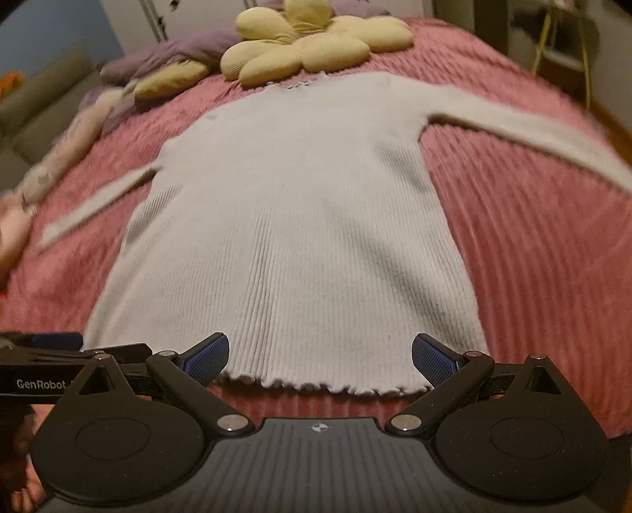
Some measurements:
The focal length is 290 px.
Less than 9 centimeters from the camera: is that where the point at (x=226, y=485) is? (yes/no)
Yes
Give the depth of the point at (x=527, y=344) relative to the camera. [centimeters]
17.1 centimeters
camera to the point at (x=377, y=113) distance pls
[centimeters]
36.2 centimeters
What's the distance from my viewpoint to the point at (x=194, y=413) in centimeters?
5.9 centimeters
quick q: the point at (x=149, y=227) farther from cam than the point at (x=553, y=178)? (yes/no)
Yes
Estimate depth: the point at (x=200, y=289). [centimeters]
25.5 centimeters
